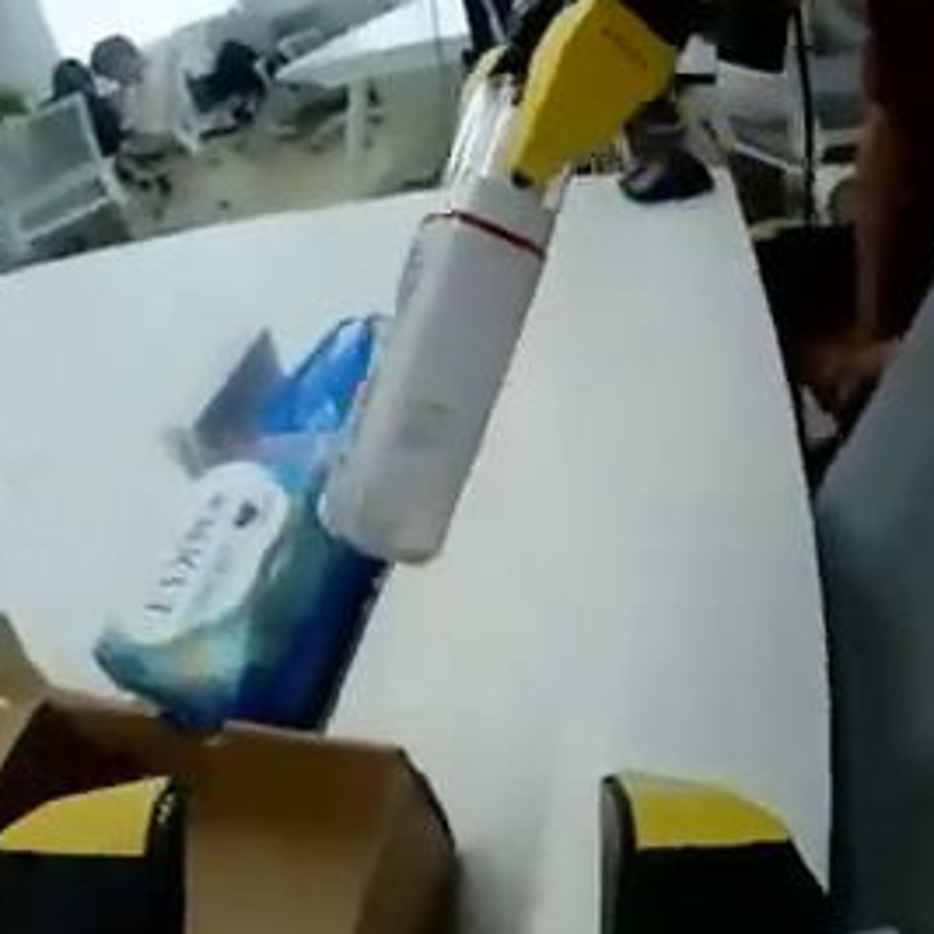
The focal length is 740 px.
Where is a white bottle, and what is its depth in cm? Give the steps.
Pixel: (473, 257)
Opposite edges: (371, 554), (506, 179)
Apparent size = sqrt((506 - 371)^2 + (554 - 179)^2) = 399 px
Actual size: about 9.2 cm
Distance from the camera = focal length * actual size / apparent size = 740 * 9.2 / 399 = 17.1 cm
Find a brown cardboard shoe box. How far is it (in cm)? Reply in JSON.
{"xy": [320, 858], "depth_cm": 27.1}
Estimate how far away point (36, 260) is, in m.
2.838
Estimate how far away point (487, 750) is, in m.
0.297
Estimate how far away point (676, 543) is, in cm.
35.3
